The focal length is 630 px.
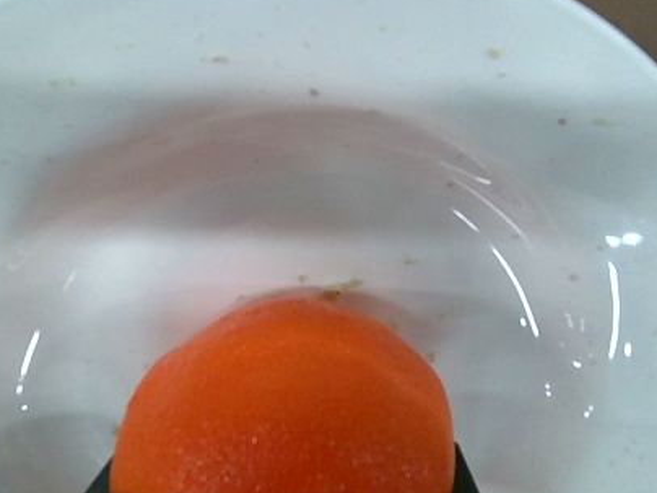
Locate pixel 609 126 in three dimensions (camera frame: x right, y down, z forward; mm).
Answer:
(56, -24, 125)

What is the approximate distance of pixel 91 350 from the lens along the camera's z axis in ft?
0.52

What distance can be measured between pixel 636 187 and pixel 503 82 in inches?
1.50

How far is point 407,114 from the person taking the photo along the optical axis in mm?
138

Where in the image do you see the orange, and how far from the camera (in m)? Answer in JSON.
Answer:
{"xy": [283, 459], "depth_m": 0.112}

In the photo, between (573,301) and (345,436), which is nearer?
(345,436)

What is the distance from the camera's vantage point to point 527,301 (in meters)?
0.17

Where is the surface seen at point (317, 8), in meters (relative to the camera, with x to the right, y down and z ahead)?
(-0.002, -0.043, 0.113)

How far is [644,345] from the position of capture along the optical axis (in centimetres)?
15.4

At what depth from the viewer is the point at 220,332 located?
0.438ft

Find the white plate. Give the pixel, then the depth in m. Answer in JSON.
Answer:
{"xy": [583, 160], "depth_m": 0.133}

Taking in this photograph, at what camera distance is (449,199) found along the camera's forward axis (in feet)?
0.51

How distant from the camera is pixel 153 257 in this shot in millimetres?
147

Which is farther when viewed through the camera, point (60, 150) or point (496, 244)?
point (496, 244)

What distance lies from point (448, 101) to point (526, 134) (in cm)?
1.8

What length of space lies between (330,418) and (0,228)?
0.08 metres

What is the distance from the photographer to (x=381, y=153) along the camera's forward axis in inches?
5.81

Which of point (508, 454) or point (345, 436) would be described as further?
point (508, 454)
